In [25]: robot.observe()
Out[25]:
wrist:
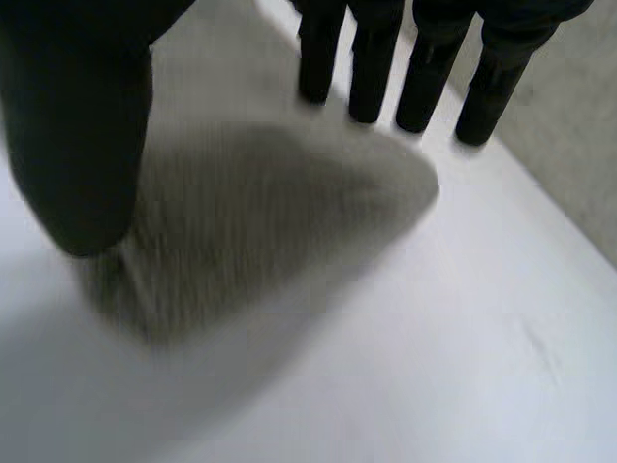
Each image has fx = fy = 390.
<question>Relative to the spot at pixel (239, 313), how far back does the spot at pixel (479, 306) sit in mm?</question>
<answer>109 mm</answer>
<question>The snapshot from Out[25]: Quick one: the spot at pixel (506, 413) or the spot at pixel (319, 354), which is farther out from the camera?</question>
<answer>the spot at pixel (506, 413)</answer>
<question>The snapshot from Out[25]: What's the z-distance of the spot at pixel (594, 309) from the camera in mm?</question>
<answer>398 mm</answer>
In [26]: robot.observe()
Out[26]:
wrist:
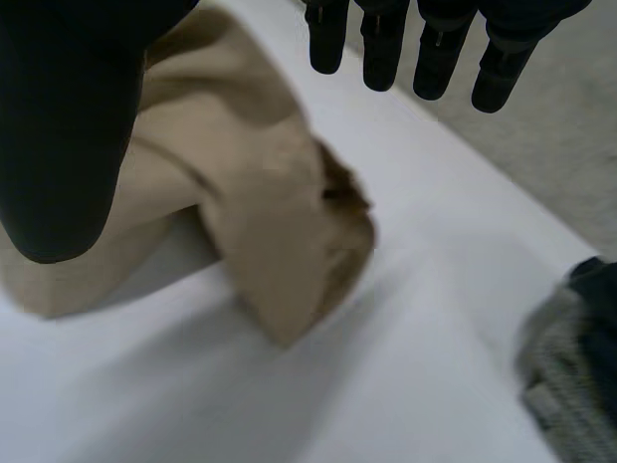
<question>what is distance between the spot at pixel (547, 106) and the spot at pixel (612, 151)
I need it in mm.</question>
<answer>104 mm</answer>
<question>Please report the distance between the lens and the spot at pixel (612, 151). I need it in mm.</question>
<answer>529 mm</answer>
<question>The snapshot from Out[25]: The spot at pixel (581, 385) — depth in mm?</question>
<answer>284 mm</answer>
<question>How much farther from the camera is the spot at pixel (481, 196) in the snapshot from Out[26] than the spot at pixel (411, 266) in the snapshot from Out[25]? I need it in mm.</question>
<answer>255 mm</answer>
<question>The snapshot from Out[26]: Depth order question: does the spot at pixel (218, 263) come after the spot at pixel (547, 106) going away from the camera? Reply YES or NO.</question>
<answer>NO</answer>
